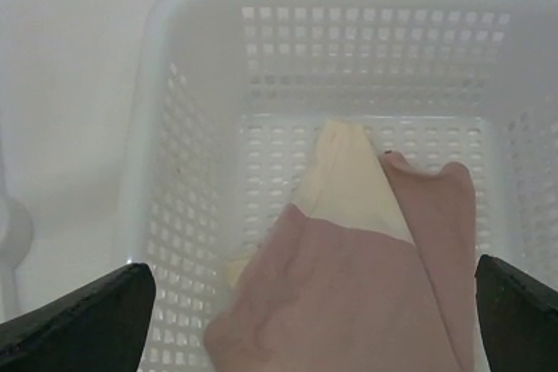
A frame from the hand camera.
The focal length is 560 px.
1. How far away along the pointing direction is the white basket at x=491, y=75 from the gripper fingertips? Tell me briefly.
The gripper's remaining advance to be level with the white basket at x=491, y=75 is 22.5 cm.
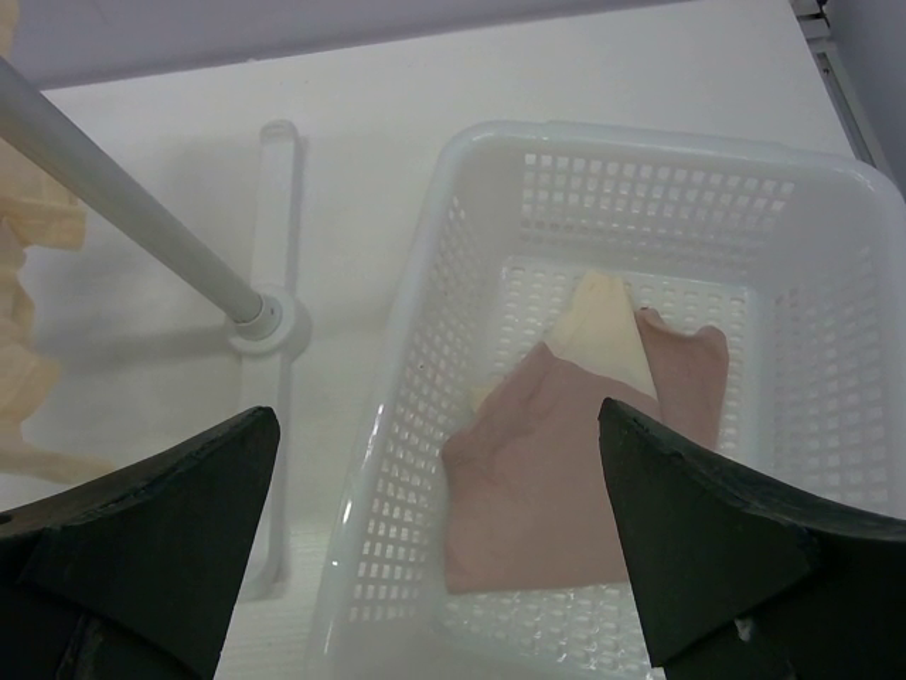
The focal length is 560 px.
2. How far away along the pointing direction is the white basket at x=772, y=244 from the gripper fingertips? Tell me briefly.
The gripper's remaining advance to be level with the white basket at x=772, y=244 is 20.1 cm.
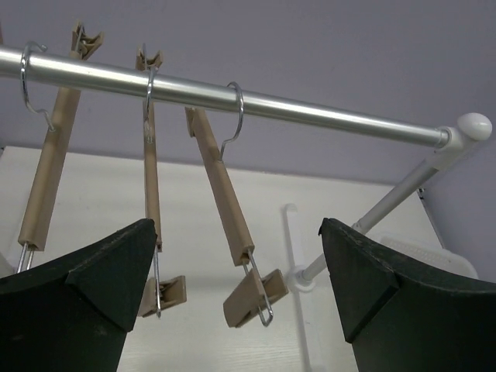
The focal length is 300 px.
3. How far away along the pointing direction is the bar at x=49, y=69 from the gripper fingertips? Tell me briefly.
The gripper's remaining advance to be level with the bar at x=49, y=69 is 9.5 cm.
